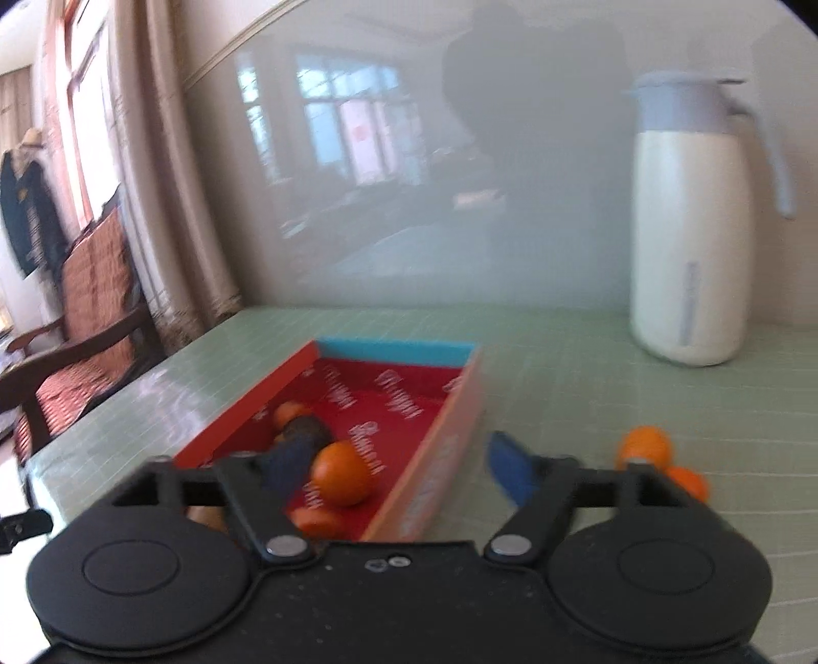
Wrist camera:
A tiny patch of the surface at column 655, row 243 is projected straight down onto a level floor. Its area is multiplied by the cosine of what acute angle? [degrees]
87
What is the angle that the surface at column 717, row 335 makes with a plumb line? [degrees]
3
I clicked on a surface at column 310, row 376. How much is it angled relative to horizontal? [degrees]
85
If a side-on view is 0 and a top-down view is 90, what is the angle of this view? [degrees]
25
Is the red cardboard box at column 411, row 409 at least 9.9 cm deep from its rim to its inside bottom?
No
